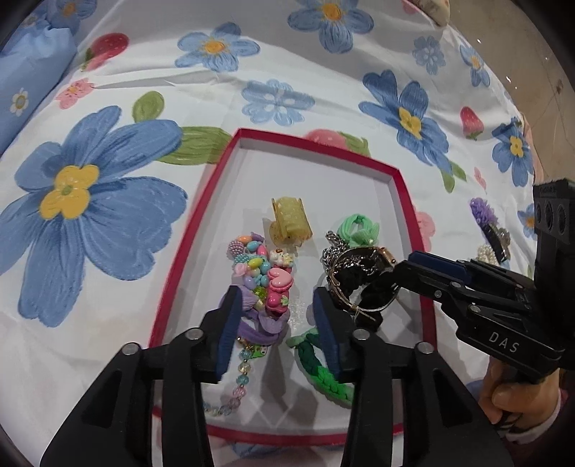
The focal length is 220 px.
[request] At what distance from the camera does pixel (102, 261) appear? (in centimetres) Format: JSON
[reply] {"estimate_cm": 13.7}
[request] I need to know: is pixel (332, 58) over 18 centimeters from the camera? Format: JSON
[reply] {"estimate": true}
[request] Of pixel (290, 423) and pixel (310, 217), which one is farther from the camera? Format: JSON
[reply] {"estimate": "pixel (310, 217)"}
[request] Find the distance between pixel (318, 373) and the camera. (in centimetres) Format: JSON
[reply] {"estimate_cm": 13.2}
